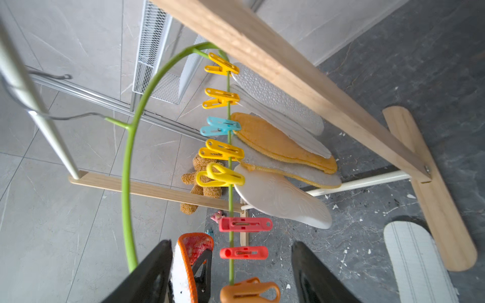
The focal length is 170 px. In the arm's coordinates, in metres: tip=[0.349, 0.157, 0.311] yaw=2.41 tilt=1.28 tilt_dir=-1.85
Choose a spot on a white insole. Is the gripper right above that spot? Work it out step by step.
White insole: pixel (283, 202)
Spot straight below the gripper: (413, 263)
Offset right in the image: about -0.065 m
Offset up in the image: about 0.064 m
Image right, in the arm's axes = (cos(yaw), sin(yaw)) = (cos(2.41), sin(2.41)) = (-0.744, 0.668)
Image up, in the arm's axes = (-sin(yaw), cos(yaw)) = (-0.668, -0.744)
Move = offset right * image right + offset up * image up = -0.065 * (-0.744, 0.668) + 0.064 * (-0.668, -0.744) = (0.006, -0.091) m
Target = tip + move = (0.349, 0.157) + (0.006, -0.091) = (0.355, 0.066) m
Length of the move = sqrt(0.006^2 + (-0.091)^2) = 0.091 m
Lined up (within 0.02 m)? 0.091 >= 0.02, so no
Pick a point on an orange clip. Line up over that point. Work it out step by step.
Orange clip: pixel (249, 291)
Spot straight below the gripper: (413, 263)
Offset right in the image: about -0.069 m
Offset up in the image: about -0.025 m
Image right, in the arm's axes = (cos(yaw), sin(yaw)) = (cos(2.41), sin(2.41)) = (-0.744, 0.668)
Image up, in the arm's axes = (-sin(yaw), cos(yaw)) = (-0.668, -0.744)
Move = offset right * image right + offset up * image up = -0.069 * (-0.744, 0.668) + (-0.025) * (-0.668, -0.744) = (0.068, -0.027) m
Target = tip + move = (0.349, 0.157) + (0.068, -0.027) = (0.417, 0.130) m
Length of the move = sqrt(0.068^2 + (-0.027)^2) = 0.073 m
Lined up before the move (within 0.02 m)? 0.073 >= 0.02, so no
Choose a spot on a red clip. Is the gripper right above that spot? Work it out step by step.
Red clip: pixel (244, 253)
Spot straight below the gripper: (413, 263)
Offset right in the image: about -0.070 m
Offset up in the image: about 0.004 m
Image right, in the arm's axes = (cos(yaw), sin(yaw)) = (cos(2.41), sin(2.41)) = (-0.744, 0.668)
Image up, in the arm's axes = (-sin(yaw), cos(yaw)) = (-0.668, -0.744)
Move = offset right * image right + offset up * image up = -0.070 * (-0.744, 0.668) + 0.004 * (-0.668, -0.744) = (0.049, -0.050) m
Target = tip + move = (0.349, 0.157) + (0.049, -0.050) = (0.398, 0.107) m
Length of the move = sqrt(0.049^2 + (-0.050)^2) = 0.070 m
Lined up (within 0.02 m)? 0.070 >= 0.02, so no
